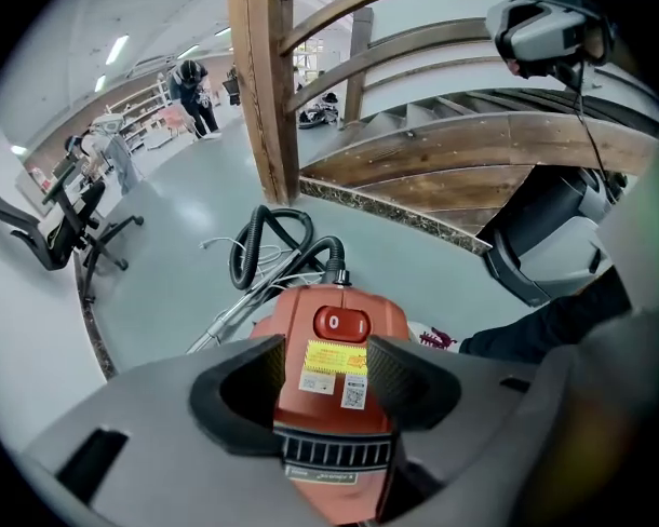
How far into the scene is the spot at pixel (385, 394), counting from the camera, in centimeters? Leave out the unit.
7.4

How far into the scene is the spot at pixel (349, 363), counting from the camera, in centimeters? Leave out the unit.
13.4

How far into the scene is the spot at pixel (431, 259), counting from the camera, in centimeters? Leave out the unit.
70.7

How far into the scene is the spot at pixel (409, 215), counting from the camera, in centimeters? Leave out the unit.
74.6

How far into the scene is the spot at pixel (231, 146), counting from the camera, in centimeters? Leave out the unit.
128.4

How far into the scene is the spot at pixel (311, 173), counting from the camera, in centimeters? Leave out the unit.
77.4

